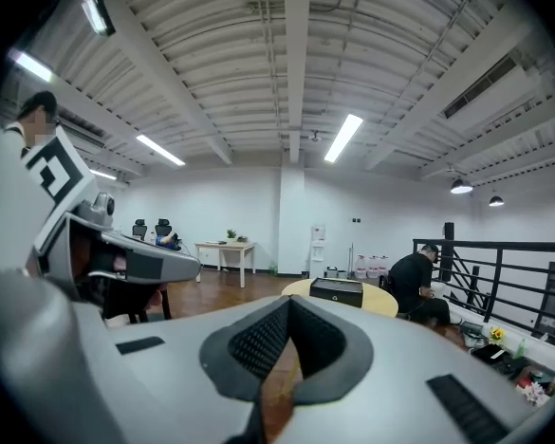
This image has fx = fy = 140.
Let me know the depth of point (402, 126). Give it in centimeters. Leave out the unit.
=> 162.0
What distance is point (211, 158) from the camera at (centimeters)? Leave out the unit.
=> 359.0
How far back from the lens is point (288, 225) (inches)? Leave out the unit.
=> 124.1
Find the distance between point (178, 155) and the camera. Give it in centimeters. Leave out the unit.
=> 342.3
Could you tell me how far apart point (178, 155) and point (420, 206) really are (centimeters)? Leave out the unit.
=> 682.5
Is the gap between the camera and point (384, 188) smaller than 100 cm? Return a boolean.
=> false
